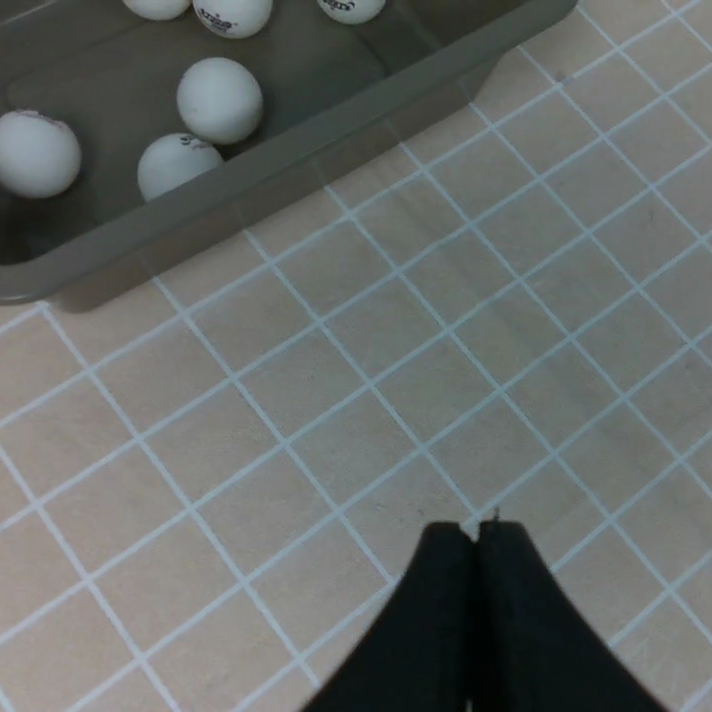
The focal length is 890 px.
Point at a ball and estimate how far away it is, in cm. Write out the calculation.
Position in the image: (30, 141)
Edge pixels: (32, 111), (32, 198)
Apparent size = 198 - 111 = 87 px
True size ~ 3.8 cm
Depth = focal length * true size / apparent size = 890 * 3.8 / 87 = 38.9 cm
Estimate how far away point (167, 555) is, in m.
0.373
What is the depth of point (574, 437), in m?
0.420
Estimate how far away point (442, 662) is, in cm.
8.2
